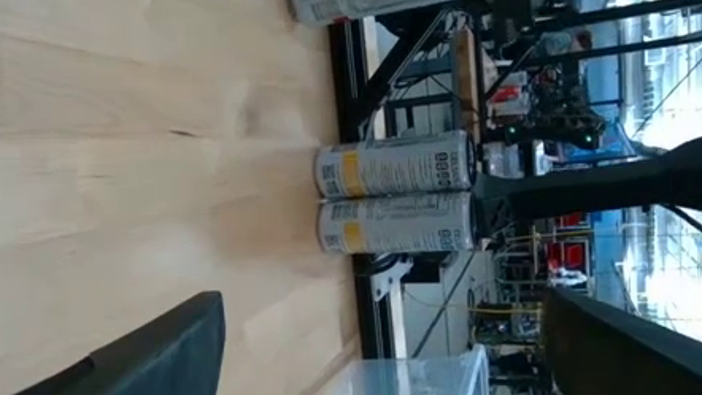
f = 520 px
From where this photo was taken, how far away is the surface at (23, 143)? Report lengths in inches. 9.1
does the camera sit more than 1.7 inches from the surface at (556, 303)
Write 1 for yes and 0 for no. 1
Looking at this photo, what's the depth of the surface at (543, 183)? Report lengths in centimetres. 55.3
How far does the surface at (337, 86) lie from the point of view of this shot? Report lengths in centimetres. 60.0
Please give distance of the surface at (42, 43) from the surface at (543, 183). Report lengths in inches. 18.5
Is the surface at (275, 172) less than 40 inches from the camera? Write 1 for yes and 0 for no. 1
